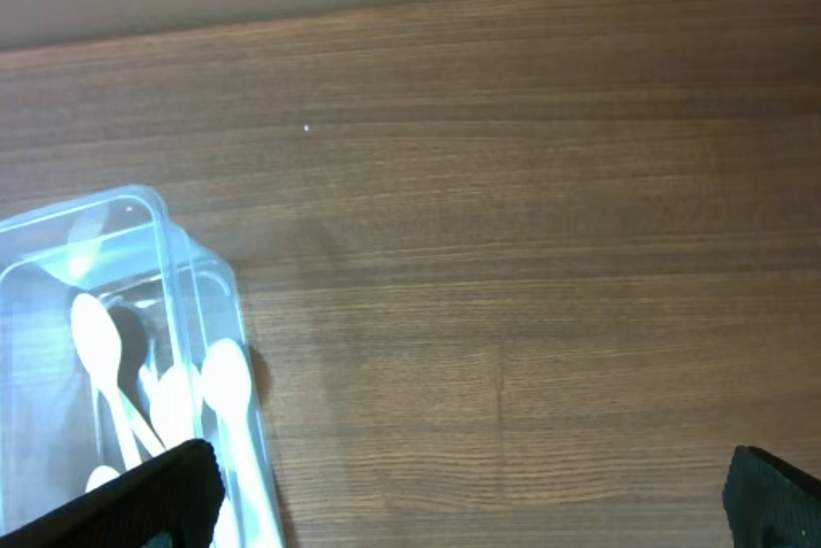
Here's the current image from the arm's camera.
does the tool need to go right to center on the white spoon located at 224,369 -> No
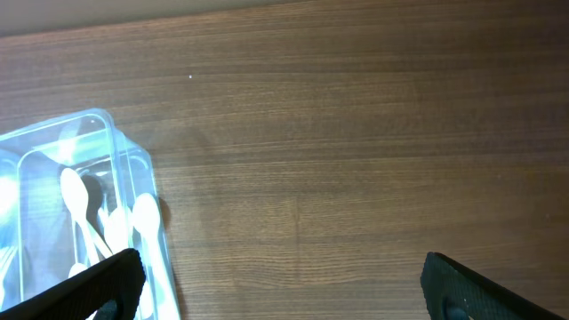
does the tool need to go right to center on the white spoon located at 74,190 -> No
